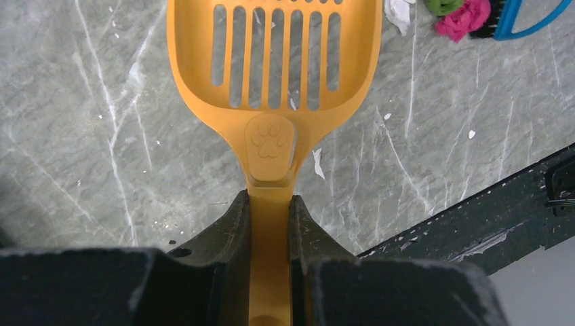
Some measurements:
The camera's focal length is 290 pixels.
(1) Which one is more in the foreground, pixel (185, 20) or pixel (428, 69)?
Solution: Pixel (185, 20)
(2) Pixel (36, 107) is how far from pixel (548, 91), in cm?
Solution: 50.7cm
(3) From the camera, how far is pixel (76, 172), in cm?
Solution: 25.2cm
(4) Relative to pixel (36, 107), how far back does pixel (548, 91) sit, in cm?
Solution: 9.2cm
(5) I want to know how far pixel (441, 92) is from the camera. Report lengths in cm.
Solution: 30.1cm
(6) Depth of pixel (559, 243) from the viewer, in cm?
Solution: 38.6cm
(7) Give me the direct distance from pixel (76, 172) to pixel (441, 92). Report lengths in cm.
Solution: 35.6cm
